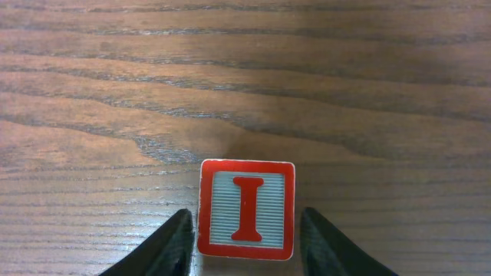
On the wrist camera, does the arm need to shift up or down to be pointed dead at the cube at column 246, row 209? Answer in a sentence. -> I'd say up.
